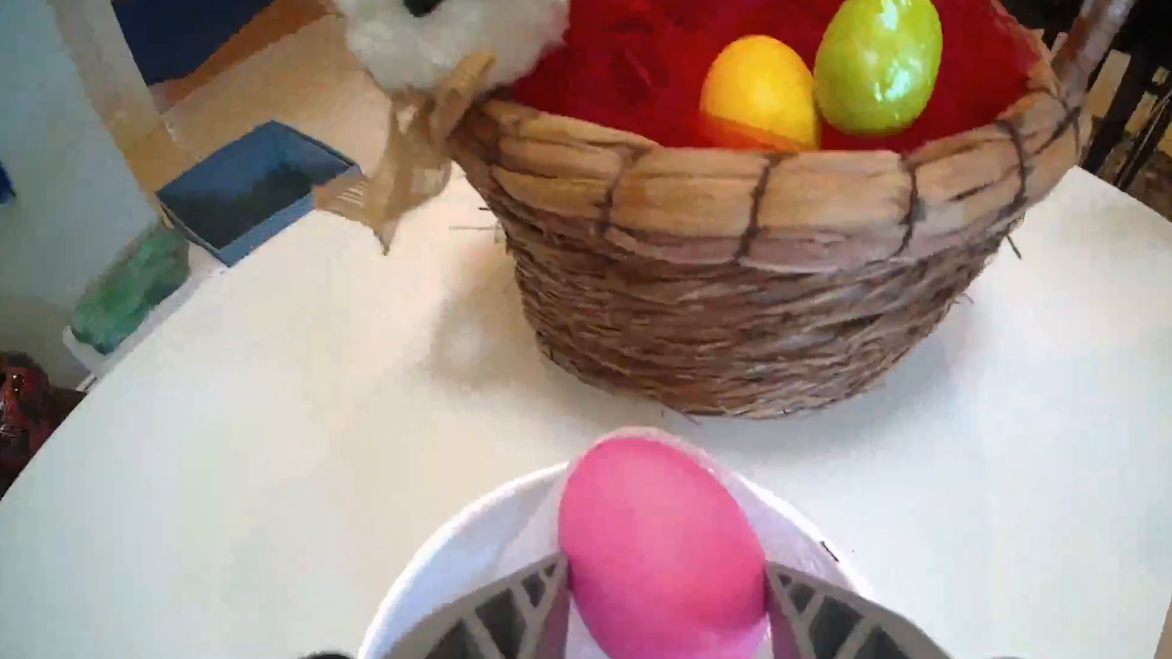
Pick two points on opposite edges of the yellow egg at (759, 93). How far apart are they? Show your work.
Physical span ≈ 3.3 cm
Endpoints: (701, 93), (813, 93)
Span in the image = 813 − 701 = 112 px
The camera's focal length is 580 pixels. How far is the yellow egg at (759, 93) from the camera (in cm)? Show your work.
Distance from the camera = focal length × physical span / span in the image = 580 × 3.3 / 112 = 17.1 cm
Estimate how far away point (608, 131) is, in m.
0.142
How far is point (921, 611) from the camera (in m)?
0.200
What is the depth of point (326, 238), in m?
0.300
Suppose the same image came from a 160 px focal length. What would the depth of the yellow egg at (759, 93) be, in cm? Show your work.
Distance from the camera = focal length × physical span / span in the image = 160 × 3.3 / 112 = 4.7 cm
